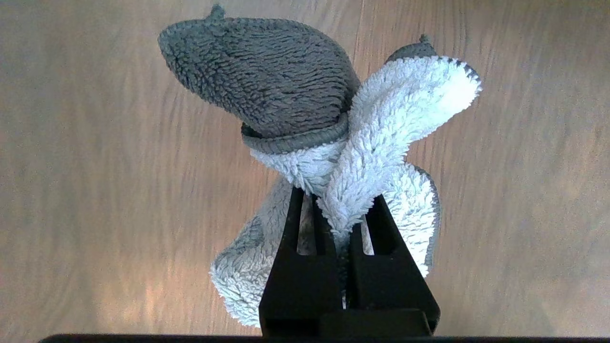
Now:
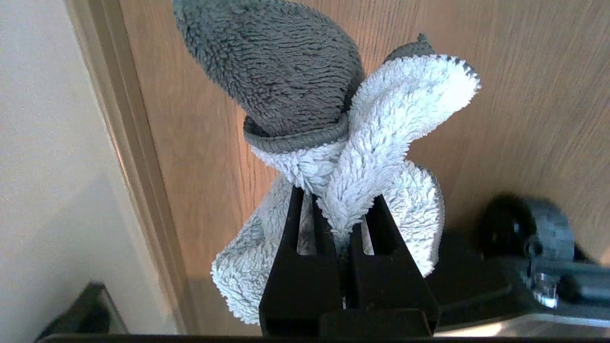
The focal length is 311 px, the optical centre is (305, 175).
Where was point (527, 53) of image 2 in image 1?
[439, 265]
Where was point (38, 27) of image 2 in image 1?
out of view
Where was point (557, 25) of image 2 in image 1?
[462, 242]
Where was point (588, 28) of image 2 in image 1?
[487, 243]
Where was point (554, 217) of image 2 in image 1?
out of view
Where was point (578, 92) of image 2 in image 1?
[489, 294]
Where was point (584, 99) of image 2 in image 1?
[495, 299]
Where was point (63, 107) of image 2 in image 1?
out of view
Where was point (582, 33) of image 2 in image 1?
[483, 247]
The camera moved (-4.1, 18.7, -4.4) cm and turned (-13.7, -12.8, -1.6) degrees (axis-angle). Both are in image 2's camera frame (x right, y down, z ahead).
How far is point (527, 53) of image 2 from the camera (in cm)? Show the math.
In image 1: (439, 265)
Lens distortion: small
Corrected for the turn = (439, 265) rotated by (13.7, 12.8, 1.6) degrees = (522, 199)
Disparity in y = 199 - 53 = 146 px
Pixels from centre = 199 - 175 = 24 px
Depth = (focal length × move down - pixels from centre × move ahead) / disparity = (311 × 18.7 - 24 × (-4.4)) / 146 = (5815.7 - (-105.6)) / 146 = 5921.3 / 146 = 40.6 cm
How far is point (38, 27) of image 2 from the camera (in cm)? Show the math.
In image 1: out of view, so can't triangulate
Depth by eye ≈ 30.7 cm
